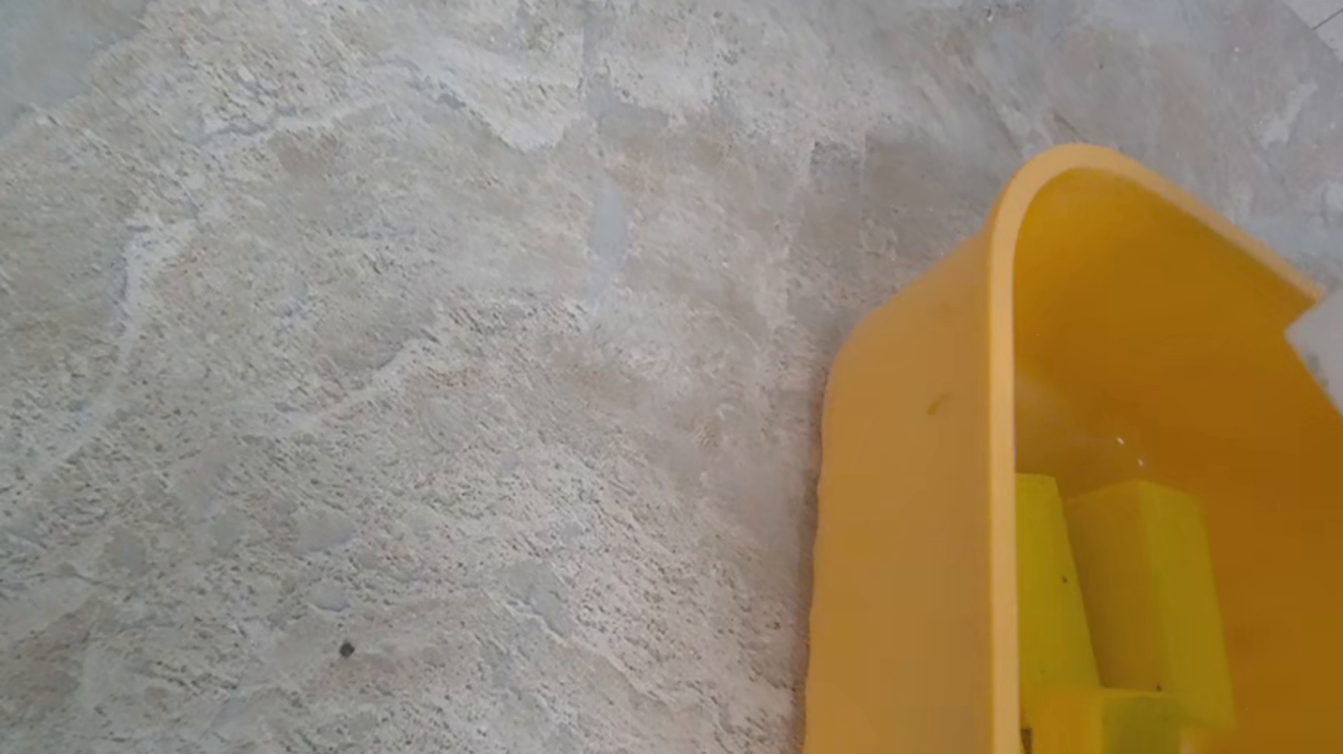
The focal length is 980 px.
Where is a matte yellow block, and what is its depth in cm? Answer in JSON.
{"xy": [1053, 603], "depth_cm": 23.8}
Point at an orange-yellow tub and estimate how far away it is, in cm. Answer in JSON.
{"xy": [1082, 355], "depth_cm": 27.2}
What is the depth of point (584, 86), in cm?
23.6
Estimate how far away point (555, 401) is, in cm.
21.1
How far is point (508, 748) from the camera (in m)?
0.19
